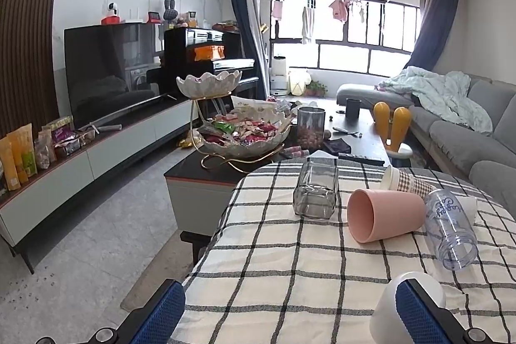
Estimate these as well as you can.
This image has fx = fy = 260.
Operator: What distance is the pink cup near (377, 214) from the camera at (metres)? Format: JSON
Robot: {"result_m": 0.311}
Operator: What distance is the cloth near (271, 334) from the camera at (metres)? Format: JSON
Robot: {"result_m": 0.233}
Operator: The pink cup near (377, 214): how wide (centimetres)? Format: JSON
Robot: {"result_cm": 6.4}
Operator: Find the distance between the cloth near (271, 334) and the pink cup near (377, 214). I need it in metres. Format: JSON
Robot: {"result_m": 0.192}
